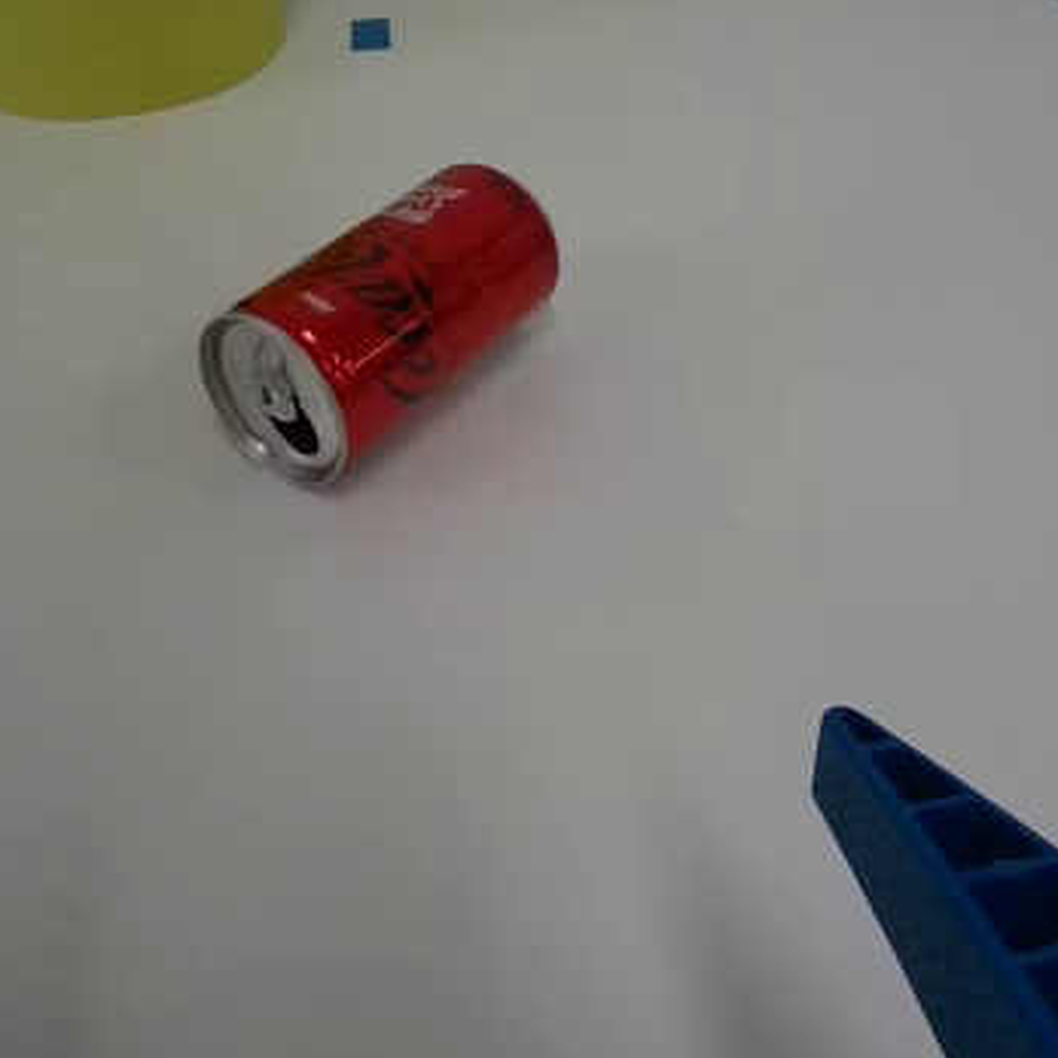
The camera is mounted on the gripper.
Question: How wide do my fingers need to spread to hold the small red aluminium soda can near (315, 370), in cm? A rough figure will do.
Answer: 5 cm

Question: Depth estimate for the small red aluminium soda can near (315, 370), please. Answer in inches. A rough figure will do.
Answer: 12 in

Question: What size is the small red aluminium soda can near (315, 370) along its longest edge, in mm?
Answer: 111 mm

